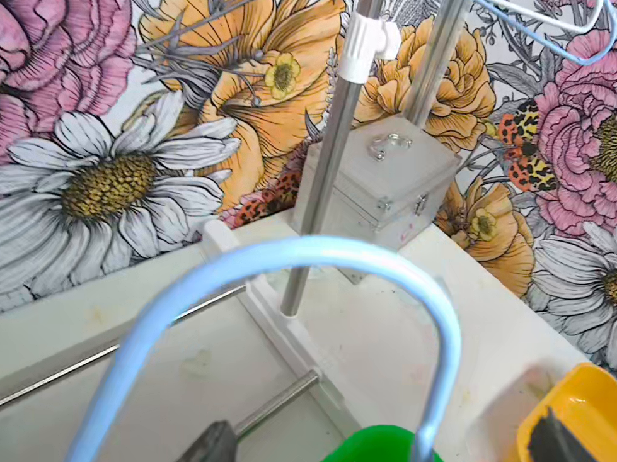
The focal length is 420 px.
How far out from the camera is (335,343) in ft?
2.028

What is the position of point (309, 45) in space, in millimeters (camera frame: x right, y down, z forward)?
(5, -252, 608)

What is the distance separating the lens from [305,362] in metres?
0.552

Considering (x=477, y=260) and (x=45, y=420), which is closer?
(x=45, y=420)

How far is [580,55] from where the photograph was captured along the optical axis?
0.595 metres

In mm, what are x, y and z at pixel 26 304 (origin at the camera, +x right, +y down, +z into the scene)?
(-334, 81, 601)

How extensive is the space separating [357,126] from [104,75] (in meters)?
0.441

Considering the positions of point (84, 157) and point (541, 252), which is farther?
point (541, 252)

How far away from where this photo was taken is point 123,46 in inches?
18.53

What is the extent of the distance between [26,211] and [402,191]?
451 mm

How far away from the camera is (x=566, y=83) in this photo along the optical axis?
62.2 cm

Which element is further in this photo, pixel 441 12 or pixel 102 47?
pixel 441 12

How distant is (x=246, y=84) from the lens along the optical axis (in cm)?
58.6

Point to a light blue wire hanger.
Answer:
[324, 252]

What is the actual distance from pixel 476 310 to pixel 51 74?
649 mm

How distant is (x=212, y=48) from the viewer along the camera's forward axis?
20.77 inches

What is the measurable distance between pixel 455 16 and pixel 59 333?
753 millimetres

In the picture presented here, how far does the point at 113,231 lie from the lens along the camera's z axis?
2.002 feet
